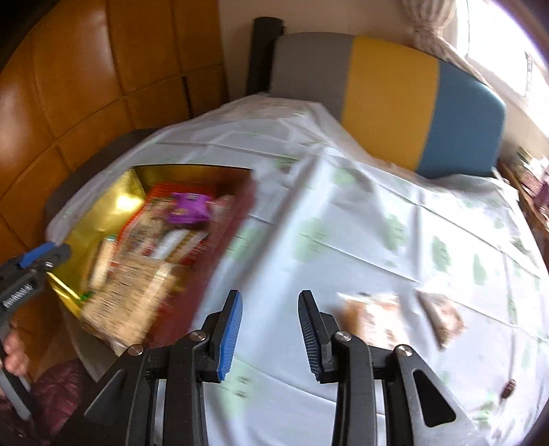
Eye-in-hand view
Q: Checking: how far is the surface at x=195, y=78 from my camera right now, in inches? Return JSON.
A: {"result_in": 36.5}
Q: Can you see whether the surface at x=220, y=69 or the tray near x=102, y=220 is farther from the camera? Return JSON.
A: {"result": "surface at x=220, y=69"}
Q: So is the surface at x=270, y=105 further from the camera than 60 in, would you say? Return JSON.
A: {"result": false}
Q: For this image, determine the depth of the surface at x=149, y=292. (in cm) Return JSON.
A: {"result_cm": 16.9}
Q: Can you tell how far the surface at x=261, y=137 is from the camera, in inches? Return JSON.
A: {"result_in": 18.3}
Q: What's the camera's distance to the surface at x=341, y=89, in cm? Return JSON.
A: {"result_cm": 68.0}
